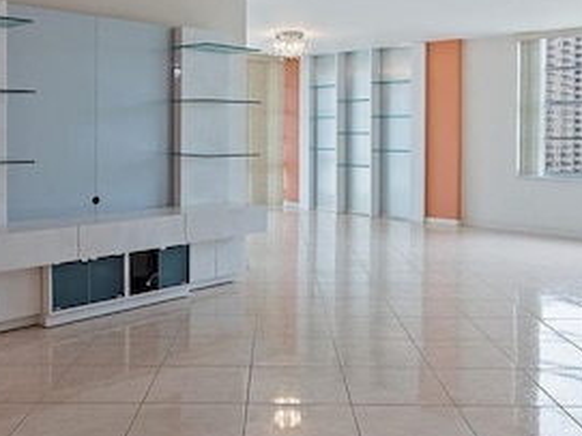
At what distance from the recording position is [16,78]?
474cm

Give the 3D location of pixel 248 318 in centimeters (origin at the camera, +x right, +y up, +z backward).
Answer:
(-34, -75, -507)

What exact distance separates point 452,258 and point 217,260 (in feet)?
9.86

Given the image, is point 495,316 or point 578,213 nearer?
point 495,316

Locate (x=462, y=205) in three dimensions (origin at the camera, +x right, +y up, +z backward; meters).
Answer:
(2.65, 0.23, -10.52)

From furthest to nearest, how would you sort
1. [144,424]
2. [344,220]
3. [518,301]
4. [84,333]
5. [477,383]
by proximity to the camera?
[344,220] → [518,301] → [84,333] → [477,383] → [144,424]

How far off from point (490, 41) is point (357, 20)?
2.71 m

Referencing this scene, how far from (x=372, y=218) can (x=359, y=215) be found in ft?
1.14

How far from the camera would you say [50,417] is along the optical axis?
324 cm

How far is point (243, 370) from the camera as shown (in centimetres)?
395

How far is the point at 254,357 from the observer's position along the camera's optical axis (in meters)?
4.19

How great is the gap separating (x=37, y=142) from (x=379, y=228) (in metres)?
6.15

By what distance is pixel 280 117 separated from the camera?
490 inches

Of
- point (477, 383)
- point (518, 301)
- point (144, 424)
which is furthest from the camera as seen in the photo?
point (518, 301)

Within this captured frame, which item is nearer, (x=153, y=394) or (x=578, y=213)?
(x=153, y=394)

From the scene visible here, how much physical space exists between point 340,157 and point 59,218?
7.41 metres

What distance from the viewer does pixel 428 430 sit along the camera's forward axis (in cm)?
323

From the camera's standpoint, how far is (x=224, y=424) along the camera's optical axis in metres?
3.23

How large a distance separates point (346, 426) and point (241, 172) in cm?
373

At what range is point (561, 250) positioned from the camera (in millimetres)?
8393

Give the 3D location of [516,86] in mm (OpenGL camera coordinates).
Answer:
(3255, 1927, -9734)

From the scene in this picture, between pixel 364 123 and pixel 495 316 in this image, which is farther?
pixel 364 123

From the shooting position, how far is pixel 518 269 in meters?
7.14
